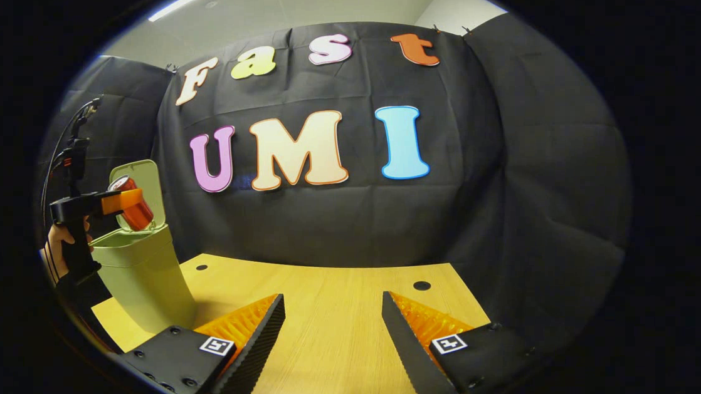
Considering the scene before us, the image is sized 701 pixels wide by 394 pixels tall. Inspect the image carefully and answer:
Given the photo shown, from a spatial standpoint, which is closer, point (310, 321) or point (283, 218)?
point (310, 321)

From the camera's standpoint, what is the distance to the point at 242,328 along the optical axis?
7.8 cm

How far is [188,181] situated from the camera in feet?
2.414

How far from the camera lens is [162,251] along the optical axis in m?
0.277

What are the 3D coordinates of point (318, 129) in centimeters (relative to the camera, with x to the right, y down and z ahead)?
(-10.5, -27.0, 67.9)

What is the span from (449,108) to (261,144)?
70.7 centimetres

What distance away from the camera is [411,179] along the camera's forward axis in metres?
0.656

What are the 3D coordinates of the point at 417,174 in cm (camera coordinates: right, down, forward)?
(22.0, -8.8, 65.3)

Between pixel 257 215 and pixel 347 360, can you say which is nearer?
pixel 347 360

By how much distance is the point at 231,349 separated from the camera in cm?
5.2

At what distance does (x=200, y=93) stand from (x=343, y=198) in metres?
0.938

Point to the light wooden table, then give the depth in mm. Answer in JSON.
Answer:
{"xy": [321, 289], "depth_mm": 553}

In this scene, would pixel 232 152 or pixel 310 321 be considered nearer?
pixel 310 321

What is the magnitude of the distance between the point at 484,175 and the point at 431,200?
251mm

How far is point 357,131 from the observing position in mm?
667

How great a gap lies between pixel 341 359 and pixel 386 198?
53.6 cm

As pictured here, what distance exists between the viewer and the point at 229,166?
71.7 cm

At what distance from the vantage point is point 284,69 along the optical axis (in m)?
0.693
